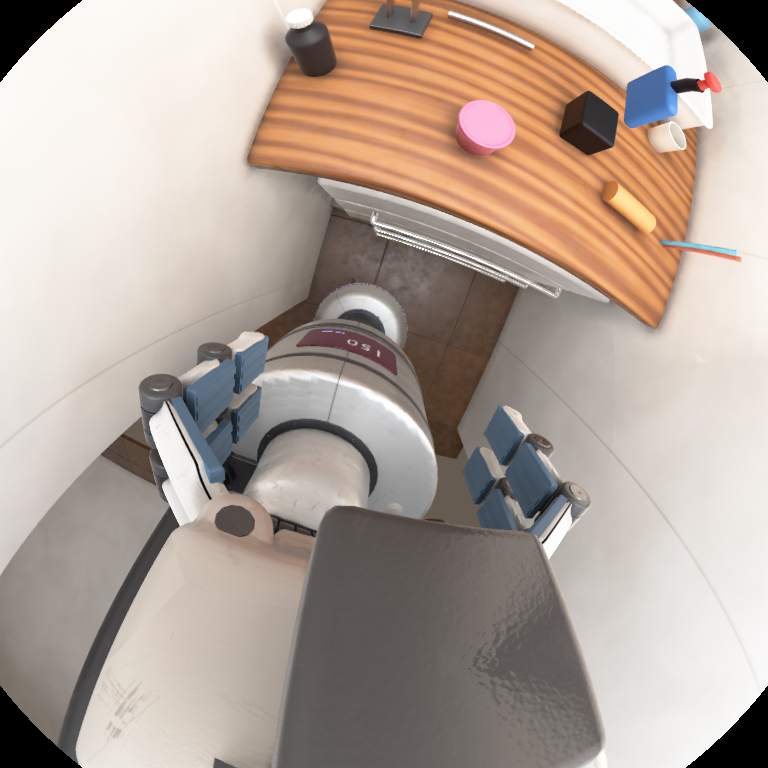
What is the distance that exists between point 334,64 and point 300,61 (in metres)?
0.07

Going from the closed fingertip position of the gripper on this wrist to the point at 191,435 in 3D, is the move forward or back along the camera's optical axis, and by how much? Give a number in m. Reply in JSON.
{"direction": "back", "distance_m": 0.088}

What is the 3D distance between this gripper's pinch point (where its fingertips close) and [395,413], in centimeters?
17.9

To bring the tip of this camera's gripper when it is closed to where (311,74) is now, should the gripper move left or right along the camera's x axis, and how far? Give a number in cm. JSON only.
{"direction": "left", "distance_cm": 12.5}

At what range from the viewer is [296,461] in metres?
0.28

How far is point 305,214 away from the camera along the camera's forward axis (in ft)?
2.85

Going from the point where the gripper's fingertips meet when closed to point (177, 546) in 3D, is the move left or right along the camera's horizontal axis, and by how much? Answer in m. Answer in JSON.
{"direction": "left", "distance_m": 0.030}

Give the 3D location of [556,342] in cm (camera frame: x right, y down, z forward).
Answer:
(64.5, -15.5, 96.5)

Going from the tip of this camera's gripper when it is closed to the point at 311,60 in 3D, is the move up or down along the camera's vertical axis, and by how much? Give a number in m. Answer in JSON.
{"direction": "up", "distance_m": 0.546}

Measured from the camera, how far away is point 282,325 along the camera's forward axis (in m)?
1.44

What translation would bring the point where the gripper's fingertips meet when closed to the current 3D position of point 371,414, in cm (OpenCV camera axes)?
(-1.0, 2.0, 17.8)

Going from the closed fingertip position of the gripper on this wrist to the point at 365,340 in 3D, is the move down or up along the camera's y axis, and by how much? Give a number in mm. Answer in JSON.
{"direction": "up", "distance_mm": 81}

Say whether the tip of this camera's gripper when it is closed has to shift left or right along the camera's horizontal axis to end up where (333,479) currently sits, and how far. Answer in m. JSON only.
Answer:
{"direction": "left", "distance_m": 0.046}

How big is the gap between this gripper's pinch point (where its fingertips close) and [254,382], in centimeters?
21.7

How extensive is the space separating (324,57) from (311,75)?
2.28 inches

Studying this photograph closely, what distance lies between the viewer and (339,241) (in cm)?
126.8

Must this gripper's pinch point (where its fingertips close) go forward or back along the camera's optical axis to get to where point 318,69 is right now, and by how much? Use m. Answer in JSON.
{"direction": "forward", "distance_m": 0.141}

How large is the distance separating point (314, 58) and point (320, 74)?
0.06 m

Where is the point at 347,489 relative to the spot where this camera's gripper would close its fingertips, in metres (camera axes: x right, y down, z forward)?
(-0.032, 0.092, 0.133)

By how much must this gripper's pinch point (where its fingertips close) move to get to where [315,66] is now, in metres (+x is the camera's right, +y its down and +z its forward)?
(-0.112, -0.555, 0.130)
